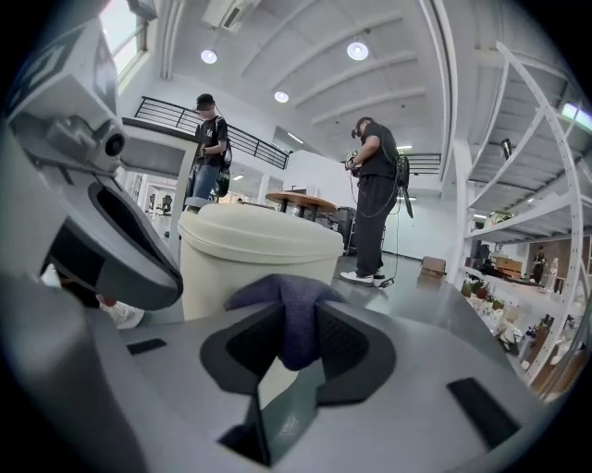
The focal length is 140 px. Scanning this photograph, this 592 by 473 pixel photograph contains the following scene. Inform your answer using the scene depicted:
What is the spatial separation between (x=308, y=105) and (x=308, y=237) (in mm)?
7328

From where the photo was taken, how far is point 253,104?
169.42 inches

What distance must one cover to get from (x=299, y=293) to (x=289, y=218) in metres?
0.072

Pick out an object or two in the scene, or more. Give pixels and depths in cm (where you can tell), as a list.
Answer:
- bin (254, 254): 10.7 cm
- round wooden table (302, 201)
- cloth (288, 314): 9.6 cm

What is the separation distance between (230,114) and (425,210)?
7.925m

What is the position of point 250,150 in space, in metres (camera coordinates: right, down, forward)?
(-1.873, -3.246, 4.906)

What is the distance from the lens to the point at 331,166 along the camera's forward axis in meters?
4.247

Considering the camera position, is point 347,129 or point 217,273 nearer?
point 217,273

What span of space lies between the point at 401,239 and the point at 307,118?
6930mm

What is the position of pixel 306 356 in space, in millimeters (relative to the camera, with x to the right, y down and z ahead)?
(7, 102, 92)

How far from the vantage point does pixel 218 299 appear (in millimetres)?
115

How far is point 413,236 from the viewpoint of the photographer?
4.172 metres

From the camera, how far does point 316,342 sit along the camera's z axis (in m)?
0.094

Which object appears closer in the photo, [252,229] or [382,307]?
[252,229]

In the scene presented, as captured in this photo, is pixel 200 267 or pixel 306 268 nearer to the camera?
pixel 200 267

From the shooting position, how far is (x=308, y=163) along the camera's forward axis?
4.953 m

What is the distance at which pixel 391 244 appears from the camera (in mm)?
4748

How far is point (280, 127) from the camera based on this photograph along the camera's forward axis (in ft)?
17.758
